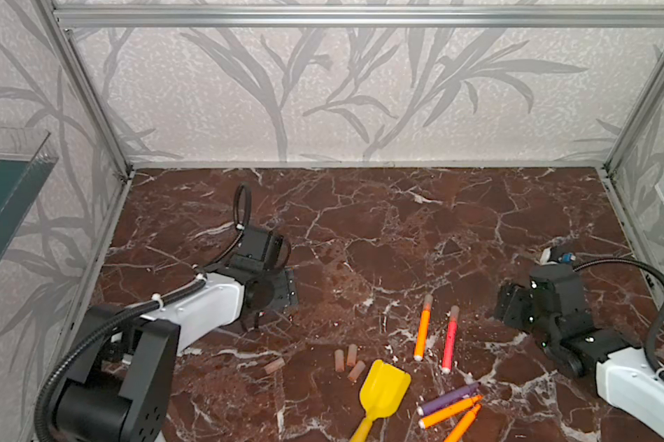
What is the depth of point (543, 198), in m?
1.184
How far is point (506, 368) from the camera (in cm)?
91.9
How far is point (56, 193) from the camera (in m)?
1.020
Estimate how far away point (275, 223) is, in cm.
113.2
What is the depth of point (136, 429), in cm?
46.7
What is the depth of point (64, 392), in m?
0.483
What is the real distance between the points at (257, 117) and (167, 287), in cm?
42.5
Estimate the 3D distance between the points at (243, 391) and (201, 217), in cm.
41.5
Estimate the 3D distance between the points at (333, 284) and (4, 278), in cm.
57.4
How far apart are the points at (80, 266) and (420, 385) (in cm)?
74.7
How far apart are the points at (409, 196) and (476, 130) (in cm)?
22.8
